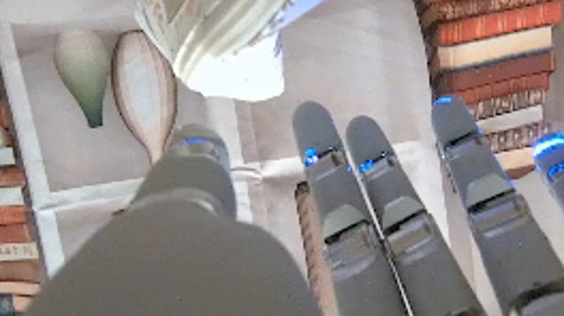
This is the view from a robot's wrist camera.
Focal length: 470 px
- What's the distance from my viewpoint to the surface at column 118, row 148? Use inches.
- About 19.7 in from the camera.
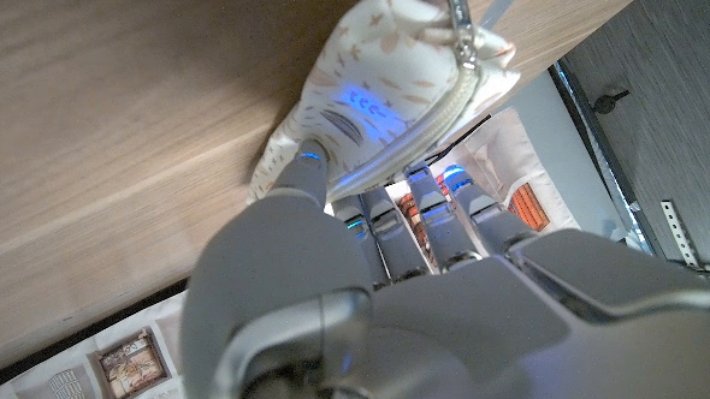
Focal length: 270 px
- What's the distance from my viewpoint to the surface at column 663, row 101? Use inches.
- About 48.9 in from the camera.
